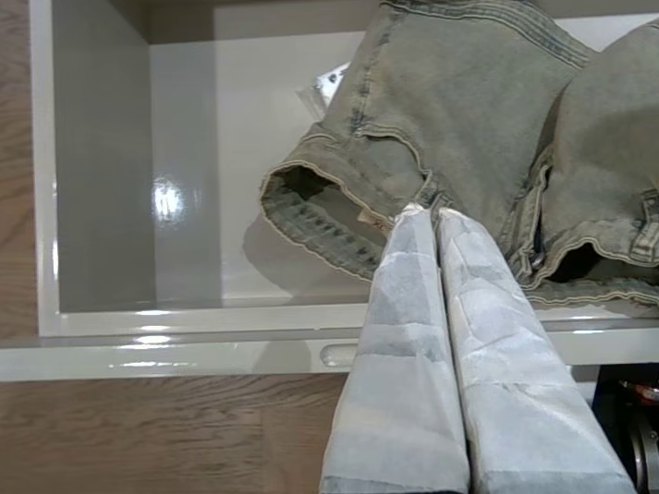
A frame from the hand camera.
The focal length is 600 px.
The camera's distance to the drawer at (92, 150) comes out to 43 centimeters.
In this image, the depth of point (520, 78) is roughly 45 centimeters.
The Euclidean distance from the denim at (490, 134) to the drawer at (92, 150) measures 29 centimeters.
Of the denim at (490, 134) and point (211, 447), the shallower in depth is the denim at (490, 134).
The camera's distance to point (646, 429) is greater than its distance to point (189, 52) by 10 centimeters.
